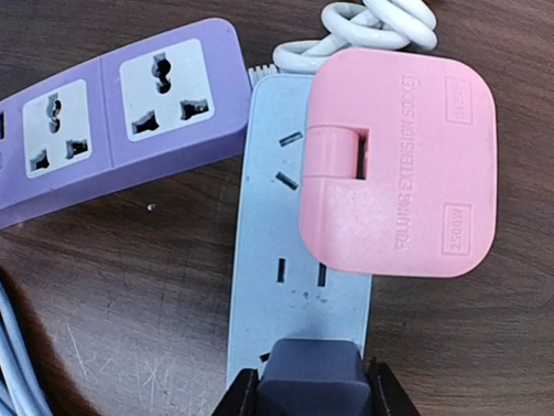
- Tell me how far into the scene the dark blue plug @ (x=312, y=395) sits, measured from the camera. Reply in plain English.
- The dark blue plug @ (x=312, y=395) appears at a camera distance of 81 millimetres.
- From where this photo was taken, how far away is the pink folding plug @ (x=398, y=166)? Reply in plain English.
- Along the camera's viewing axis, the pink folding plug @ (x=398, y=166) is 97 millimetres out.
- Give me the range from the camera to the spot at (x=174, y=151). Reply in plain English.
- In camera coordinates, the spot at (x=174, y=151) has a depth of 129 millimetres.
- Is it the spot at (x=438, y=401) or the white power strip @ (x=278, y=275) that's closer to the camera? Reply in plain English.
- Of the spot at (x=438, y=401) and the white power strip @ (x=278, y=275), the shallower in depth is the white power strip @ (x=278, y=275).
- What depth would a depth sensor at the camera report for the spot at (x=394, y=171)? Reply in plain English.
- The camera's distance to the spot at (x=394, y=171) comes out to 97 millimetres.
